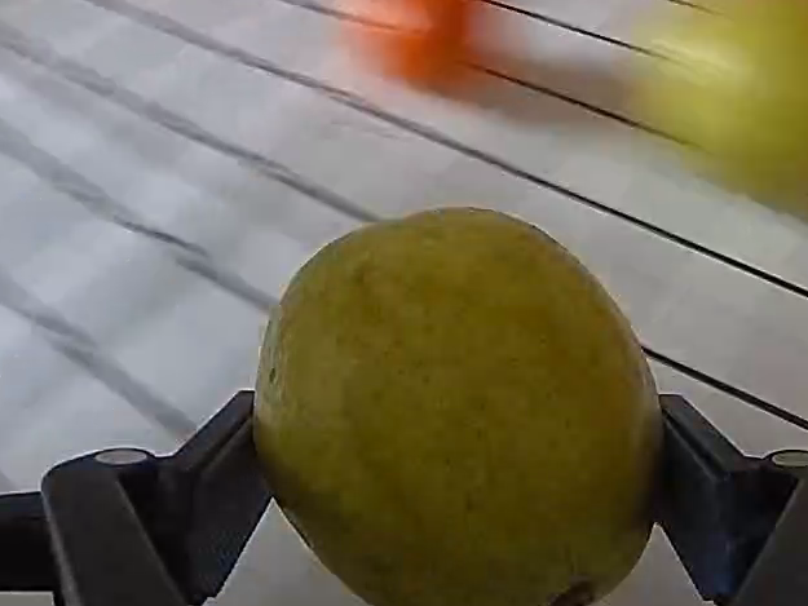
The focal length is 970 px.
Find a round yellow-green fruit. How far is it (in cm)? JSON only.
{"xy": [455, 417], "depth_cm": 10.0}
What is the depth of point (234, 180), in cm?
27.2
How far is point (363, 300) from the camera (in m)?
0.107
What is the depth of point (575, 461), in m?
0.102
